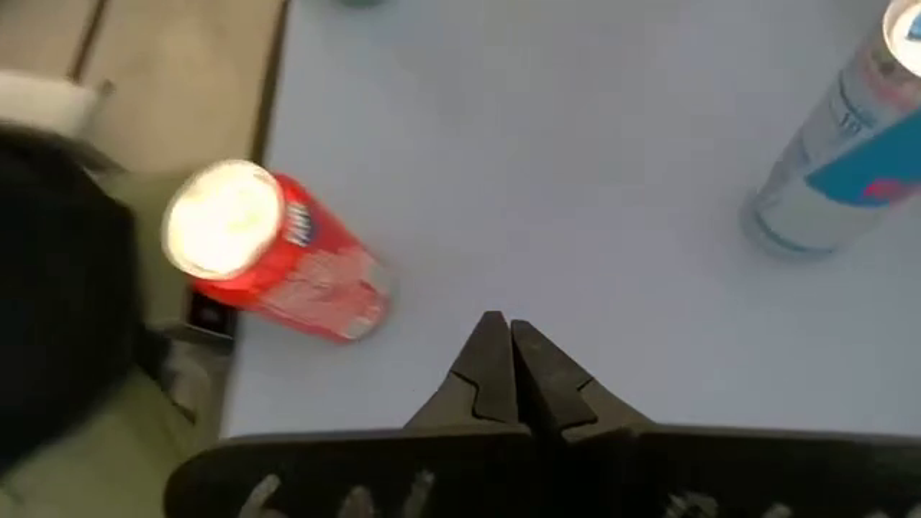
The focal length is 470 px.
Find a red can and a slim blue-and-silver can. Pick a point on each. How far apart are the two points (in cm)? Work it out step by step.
Red can: pixel (269, 256), depth ~ 19.3 cm
Slim blue-and-silver can: pixel (845, 173), depth ~ 18.8 cm
Gap in the image plane ~ 23.8 cm
Depth gap = 19.3 - 18.8 = 0.5 cm
Straight-line distance = sqrt(gap in the image plane**2 + depth gap**2) = sqrt(23.8**2 + 0.5**2) = 23.8 cm
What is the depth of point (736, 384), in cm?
24.0
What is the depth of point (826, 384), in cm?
23.1
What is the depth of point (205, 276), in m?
0.192
